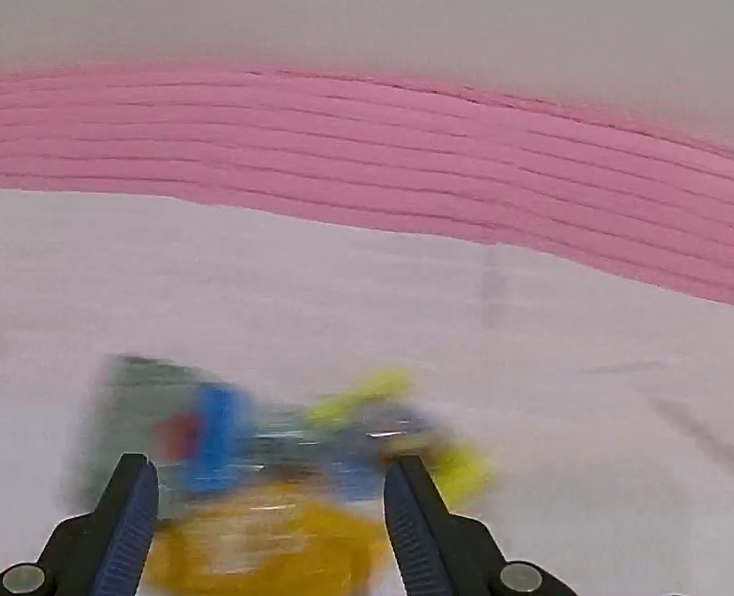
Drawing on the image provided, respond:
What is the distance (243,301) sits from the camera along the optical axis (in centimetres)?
24.8

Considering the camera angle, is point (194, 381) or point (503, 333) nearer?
point (194, 381)

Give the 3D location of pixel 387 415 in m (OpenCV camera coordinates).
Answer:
(0.008, 0.043, 0.207)

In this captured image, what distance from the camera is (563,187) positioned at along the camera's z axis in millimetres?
316

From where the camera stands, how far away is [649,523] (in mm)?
196

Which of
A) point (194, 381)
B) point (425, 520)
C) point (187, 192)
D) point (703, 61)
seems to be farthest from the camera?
point (703, 61)

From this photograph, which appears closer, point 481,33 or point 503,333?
point 503,333

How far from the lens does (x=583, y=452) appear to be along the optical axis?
21.4cm

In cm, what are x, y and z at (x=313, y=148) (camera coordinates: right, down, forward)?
(-2.9, -8.6, 32.0)

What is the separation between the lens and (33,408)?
0.670ft

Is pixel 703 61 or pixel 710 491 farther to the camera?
pixel 703 61

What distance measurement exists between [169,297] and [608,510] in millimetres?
206

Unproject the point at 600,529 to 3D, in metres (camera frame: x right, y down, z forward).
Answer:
(0.092, 0.085, 0.194)

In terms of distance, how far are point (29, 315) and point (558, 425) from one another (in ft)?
0.781

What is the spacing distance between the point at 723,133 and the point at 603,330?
0.244 m

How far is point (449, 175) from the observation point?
312 millimetres

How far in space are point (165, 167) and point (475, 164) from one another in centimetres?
17.5

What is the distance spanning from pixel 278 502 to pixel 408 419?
0.210ft

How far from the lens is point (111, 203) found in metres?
0.282

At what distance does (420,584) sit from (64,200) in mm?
280

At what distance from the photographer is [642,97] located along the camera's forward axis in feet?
1.180

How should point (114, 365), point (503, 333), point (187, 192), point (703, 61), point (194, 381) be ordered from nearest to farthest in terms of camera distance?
point (194, 381) → point (114, 365) → point (503, 333) → point (187, 192) → point (703, 61)

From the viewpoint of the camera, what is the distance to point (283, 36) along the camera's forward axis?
1.184 ft
